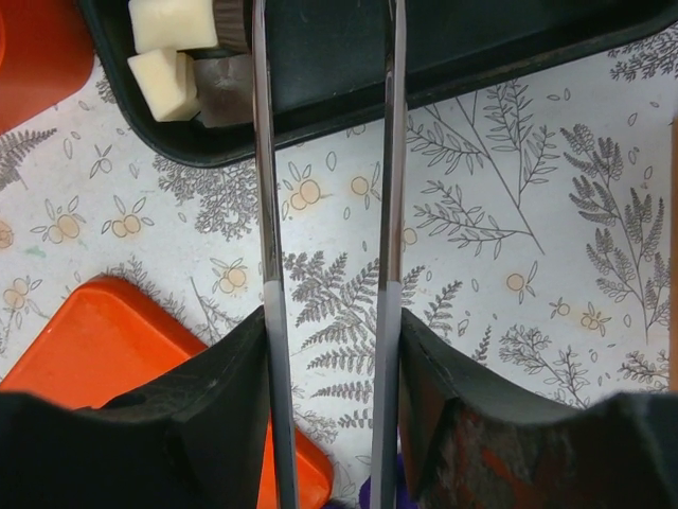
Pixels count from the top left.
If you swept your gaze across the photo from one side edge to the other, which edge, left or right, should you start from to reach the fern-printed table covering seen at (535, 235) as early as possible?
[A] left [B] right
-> B
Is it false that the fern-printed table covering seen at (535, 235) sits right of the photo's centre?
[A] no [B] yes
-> A
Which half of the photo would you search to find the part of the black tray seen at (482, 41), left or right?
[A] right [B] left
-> A
